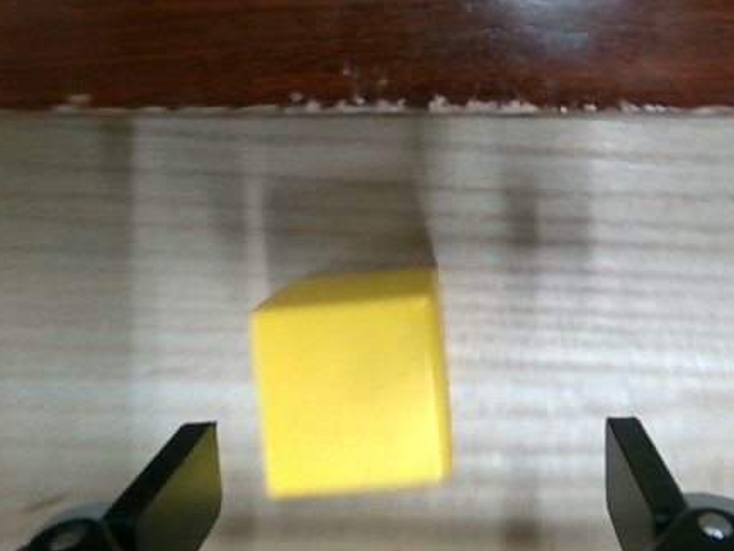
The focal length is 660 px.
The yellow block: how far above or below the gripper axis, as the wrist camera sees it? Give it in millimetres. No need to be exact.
up: 16

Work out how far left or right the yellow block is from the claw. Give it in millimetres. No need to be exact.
left: 14

